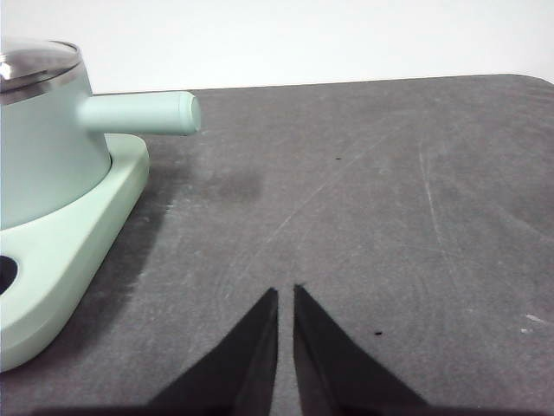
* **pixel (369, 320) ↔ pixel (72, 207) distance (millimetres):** 223
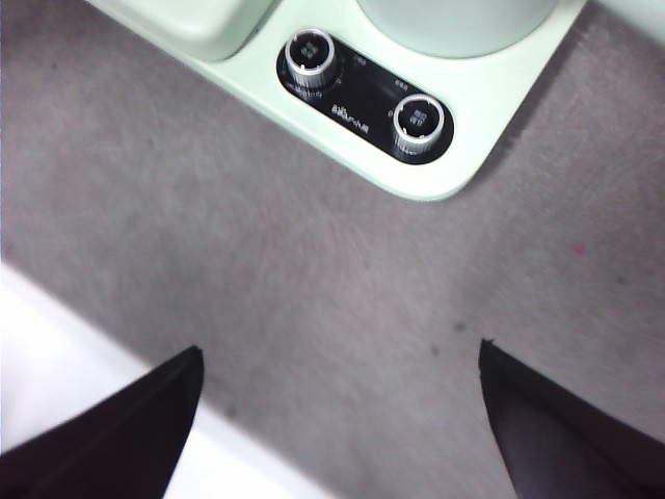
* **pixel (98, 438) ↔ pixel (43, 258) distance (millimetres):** 360
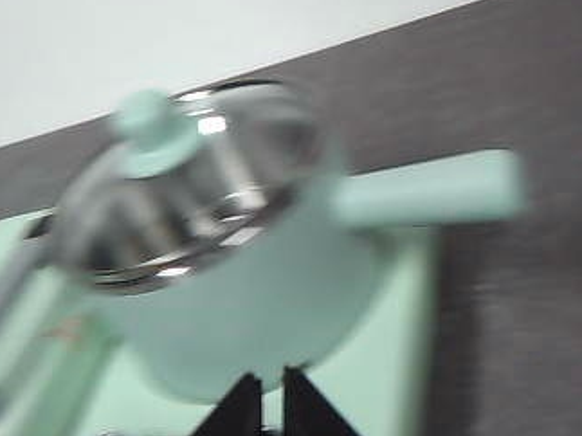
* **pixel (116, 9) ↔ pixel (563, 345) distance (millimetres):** 598
